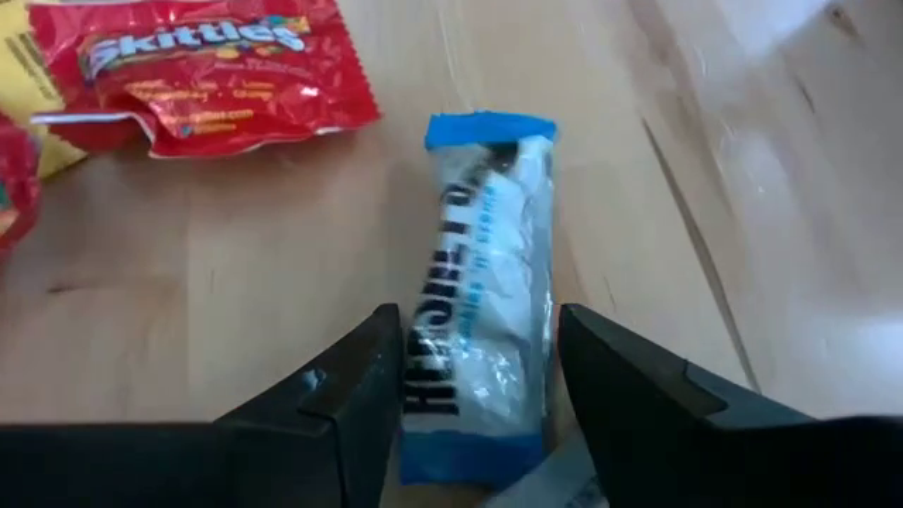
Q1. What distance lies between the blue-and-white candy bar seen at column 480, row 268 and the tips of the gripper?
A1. roughly 2.0 centimeters

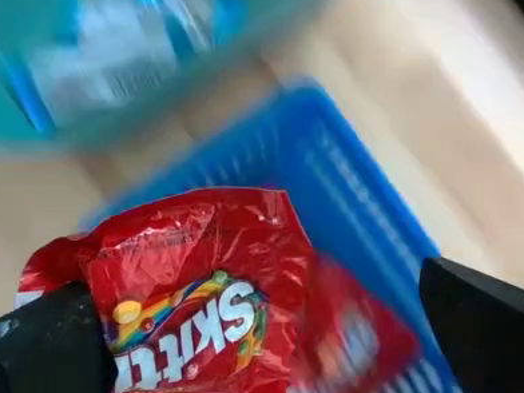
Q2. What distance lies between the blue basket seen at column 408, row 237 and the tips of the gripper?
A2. roughly 8.2 centimeters

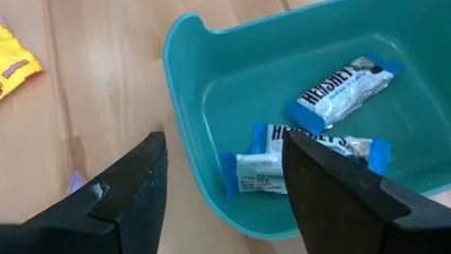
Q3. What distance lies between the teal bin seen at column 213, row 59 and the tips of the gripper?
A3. roughly 16.8 centimeters

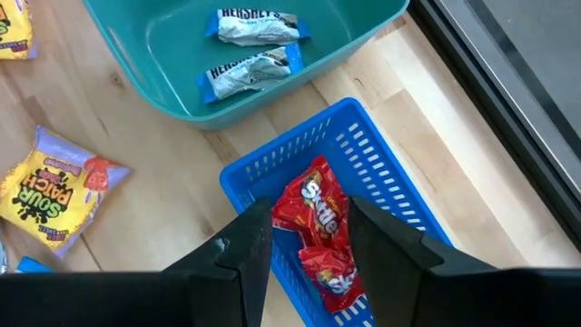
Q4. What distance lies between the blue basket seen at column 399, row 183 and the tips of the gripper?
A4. roughly 12.5 centimeters

